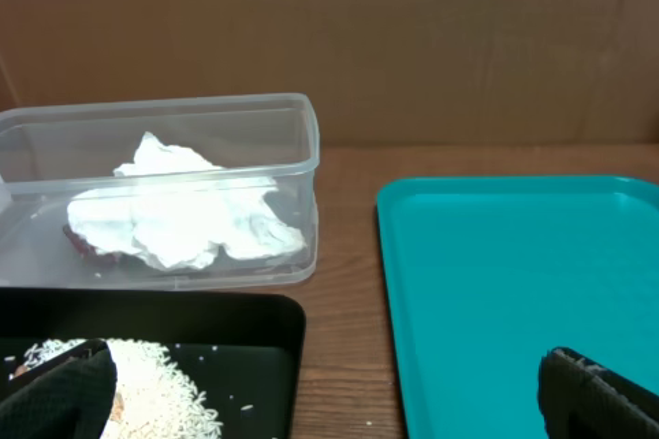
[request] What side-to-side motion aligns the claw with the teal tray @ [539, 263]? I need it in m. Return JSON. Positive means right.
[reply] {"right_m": 0.182}
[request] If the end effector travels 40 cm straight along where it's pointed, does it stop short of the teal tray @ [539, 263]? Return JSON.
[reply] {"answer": false}
